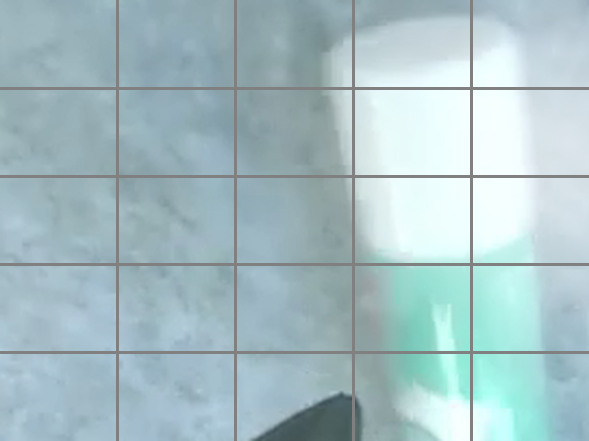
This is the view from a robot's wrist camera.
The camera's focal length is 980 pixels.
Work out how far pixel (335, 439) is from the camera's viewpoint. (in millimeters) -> approximately 116 millimeters
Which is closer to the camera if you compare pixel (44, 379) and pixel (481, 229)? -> pixel (481, 229)
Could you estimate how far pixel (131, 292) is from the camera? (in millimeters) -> approximately 137 millimeters
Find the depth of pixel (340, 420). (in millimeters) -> approximately 121 millimeters
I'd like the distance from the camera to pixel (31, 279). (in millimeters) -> approximately 139 millimeters
